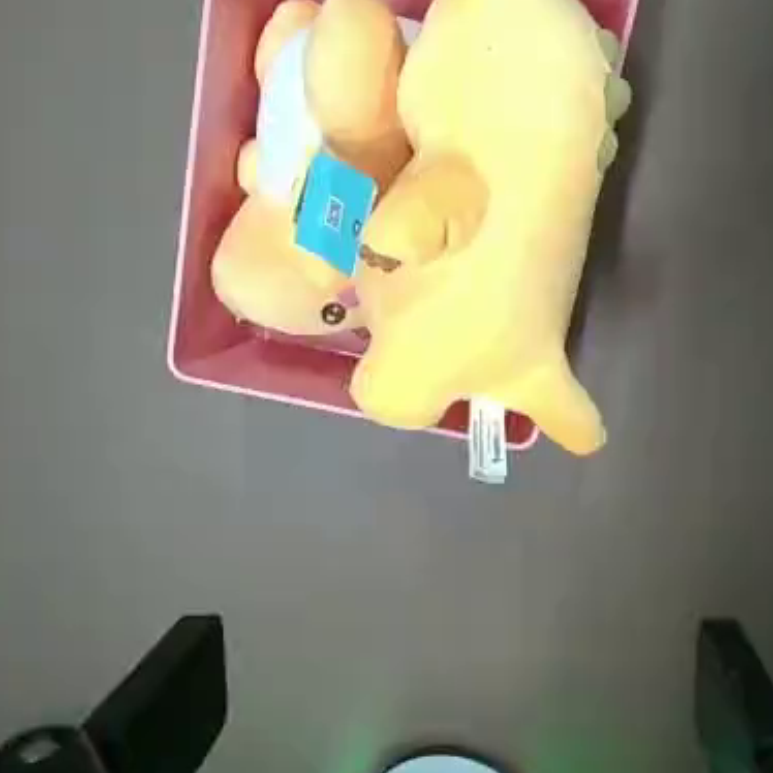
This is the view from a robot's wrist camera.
1. What planar nudge makes the fingers point straight at the yellow doll located at (x=511, y=89), in inches? Roughly is fine.
Right by 0 inches, then up by 6 inches
2. how far is the yellow doll located at (x=511, y=89) in front of gripper along the direction its pointing
(in inches) Roughly is fine.
10 inches
